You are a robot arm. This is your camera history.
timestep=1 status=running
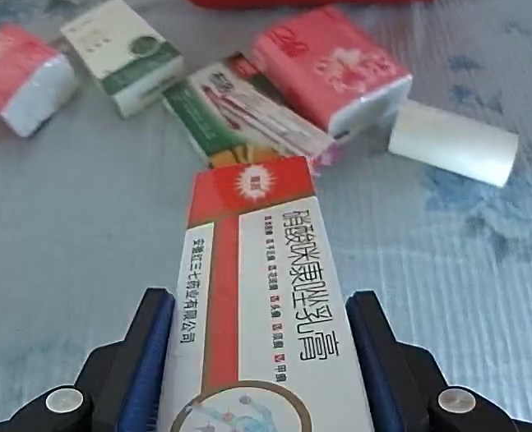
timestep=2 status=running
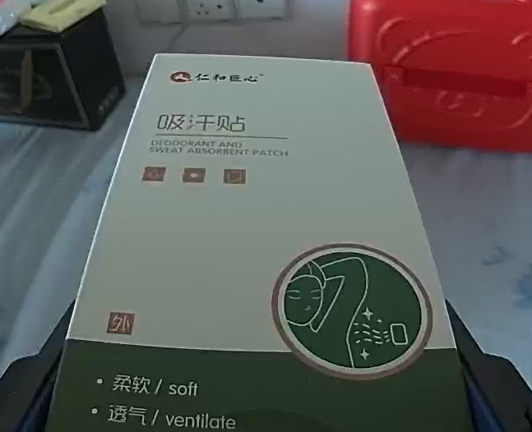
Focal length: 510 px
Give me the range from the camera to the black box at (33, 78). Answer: 69.3 cm.
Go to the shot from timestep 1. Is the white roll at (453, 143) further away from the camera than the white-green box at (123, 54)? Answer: No.
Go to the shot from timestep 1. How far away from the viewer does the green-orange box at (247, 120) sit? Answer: 39.4 cm.
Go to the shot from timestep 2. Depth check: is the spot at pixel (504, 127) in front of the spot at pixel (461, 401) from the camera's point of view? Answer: No.
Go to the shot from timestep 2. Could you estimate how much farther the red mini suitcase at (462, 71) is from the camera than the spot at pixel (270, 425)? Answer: 47.6 cm.
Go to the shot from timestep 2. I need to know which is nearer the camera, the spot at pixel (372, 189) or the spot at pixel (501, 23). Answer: The spot at pixel (372, 189).
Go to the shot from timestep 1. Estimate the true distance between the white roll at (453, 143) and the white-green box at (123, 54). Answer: 30.2 cm.
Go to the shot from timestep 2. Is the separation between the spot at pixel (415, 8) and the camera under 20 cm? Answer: No.
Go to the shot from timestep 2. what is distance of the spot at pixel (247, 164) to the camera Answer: 12.3 cm.
